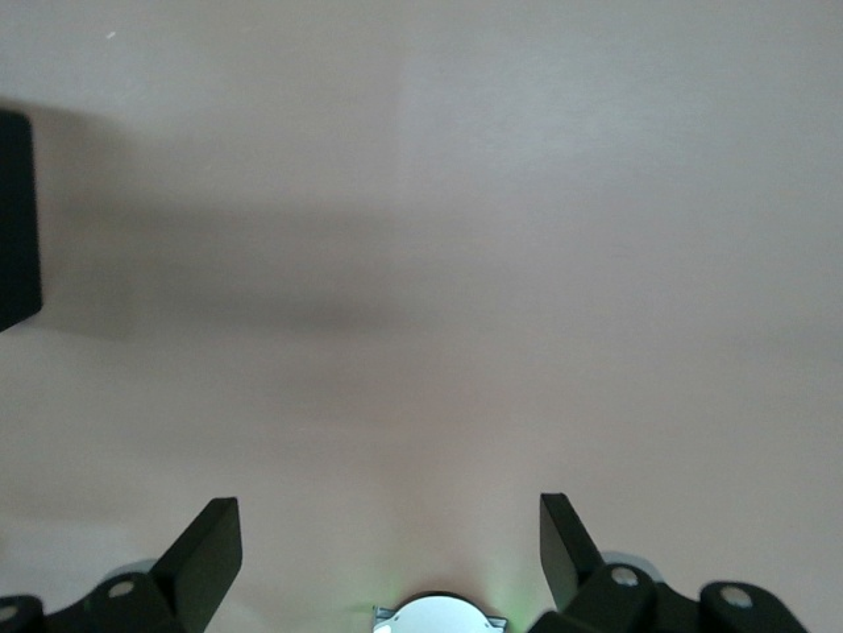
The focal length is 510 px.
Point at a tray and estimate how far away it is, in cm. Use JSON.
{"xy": [15, 218], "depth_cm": 51.4}
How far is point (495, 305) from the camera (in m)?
0.571
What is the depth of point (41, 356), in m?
0.614
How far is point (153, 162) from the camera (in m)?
0.537
